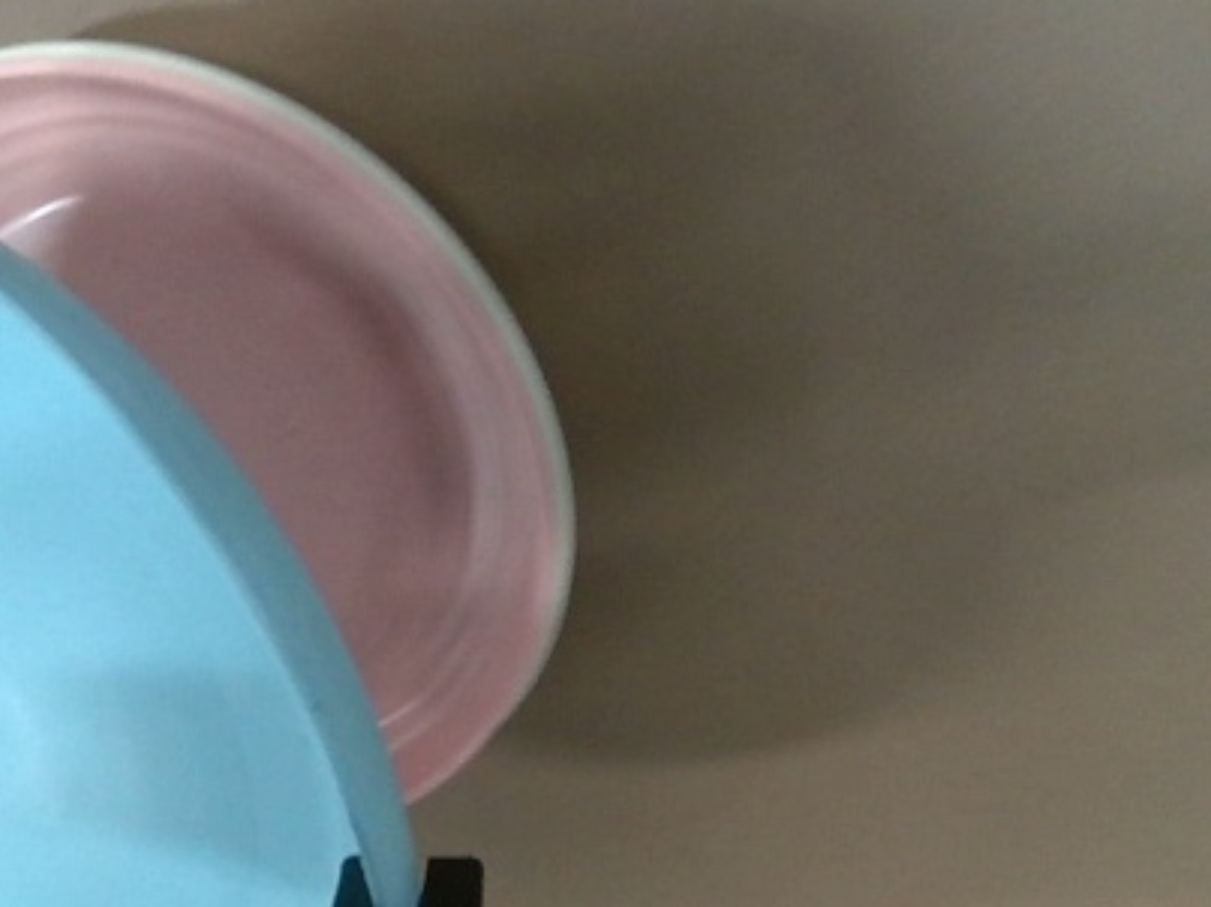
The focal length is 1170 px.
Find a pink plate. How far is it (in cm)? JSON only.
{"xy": [226, 229], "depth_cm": 24.4}
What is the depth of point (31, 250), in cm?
25.2
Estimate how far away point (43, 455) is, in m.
0.158
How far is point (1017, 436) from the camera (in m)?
0.238
